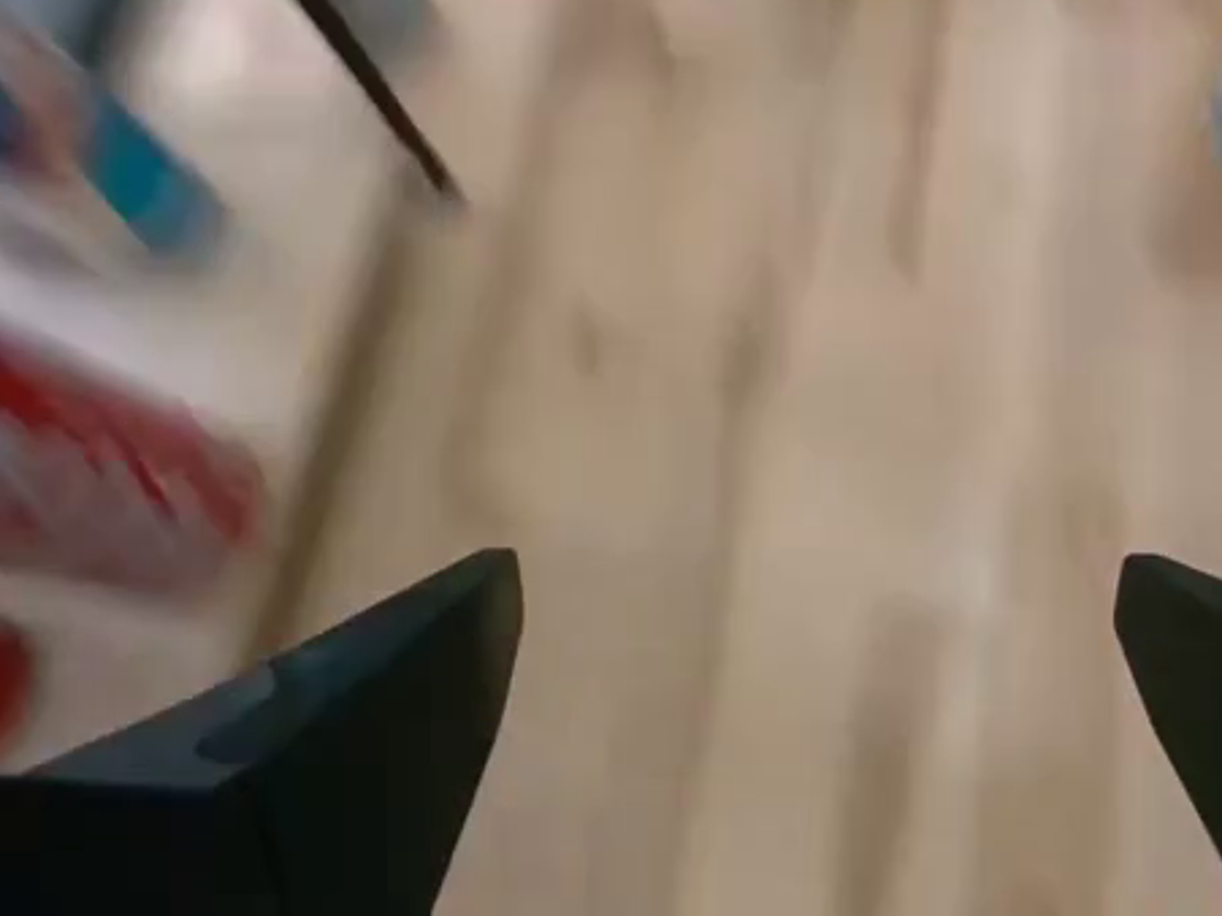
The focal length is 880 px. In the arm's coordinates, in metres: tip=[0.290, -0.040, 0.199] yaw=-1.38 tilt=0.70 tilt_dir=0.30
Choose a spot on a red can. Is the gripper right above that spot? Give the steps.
Red can: at (44, 472)
Spot straight below the gripper: (832, 694)
Gap right in the image ≈ -0.192 m
Gap up in the image ≈ 0.046 m
Image right, in the arm's axes = (cos(yaw), sin(yaw)) = (cos(-1.38), sin(-1.38)) = (0.190, -0.982)
Image up, in the arm's axes = (-sin(yaw), cos(yaw)) = (0.982, 0.190)
Move = gap right · image right + gap up · image up = -0.192 · (0.190, -0.982) + 0.046 · (0.982, 0.190) = (0.009, 0.197) m
Target = tip + move = (0.290, -0.040) + (0.009, 0.197) = (0.299, 0.157) m
Length of the move = √(0.009² + 0.197²) = 0.197 m
Lined up (within 0.02 m)? 0.197 ≥ 0.02, so no
